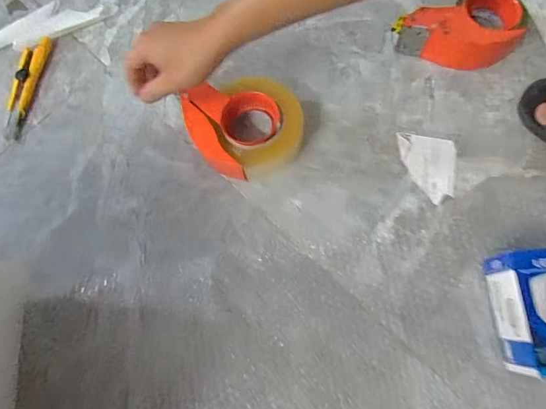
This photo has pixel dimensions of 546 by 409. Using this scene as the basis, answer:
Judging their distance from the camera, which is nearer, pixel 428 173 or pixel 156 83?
pixel 156 83

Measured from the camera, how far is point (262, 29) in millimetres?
369

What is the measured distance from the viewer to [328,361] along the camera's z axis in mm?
483

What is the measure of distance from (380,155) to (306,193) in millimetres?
119

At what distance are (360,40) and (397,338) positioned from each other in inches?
17.43

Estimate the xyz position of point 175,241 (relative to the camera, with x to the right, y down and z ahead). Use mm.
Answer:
(-132, 50, 534)

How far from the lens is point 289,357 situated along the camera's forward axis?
1.596ft

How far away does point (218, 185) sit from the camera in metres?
0.558

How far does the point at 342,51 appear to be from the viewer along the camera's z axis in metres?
0.596

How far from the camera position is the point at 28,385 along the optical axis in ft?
1.592

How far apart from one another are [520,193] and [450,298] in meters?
0.178

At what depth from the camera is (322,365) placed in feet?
1.580

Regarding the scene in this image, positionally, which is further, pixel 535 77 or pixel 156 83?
pixel 535 77

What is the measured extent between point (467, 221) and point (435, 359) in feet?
0.596

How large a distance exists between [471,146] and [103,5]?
62.1 cm

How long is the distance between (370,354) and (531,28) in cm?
55.0

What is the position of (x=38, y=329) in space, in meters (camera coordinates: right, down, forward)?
(-0.297, 0.159, 0.507)

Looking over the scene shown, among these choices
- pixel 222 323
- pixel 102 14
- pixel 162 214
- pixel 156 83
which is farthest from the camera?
pixel 102 14

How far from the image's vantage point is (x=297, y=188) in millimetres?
542

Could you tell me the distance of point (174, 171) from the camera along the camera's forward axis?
0.570 meters

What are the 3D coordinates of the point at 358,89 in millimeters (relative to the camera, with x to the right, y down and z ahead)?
(130, -174, 578)

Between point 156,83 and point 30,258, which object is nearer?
point 156,83

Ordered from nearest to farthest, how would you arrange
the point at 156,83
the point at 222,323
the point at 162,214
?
the point at 156,83, the point at 222,323, the point at 162,214
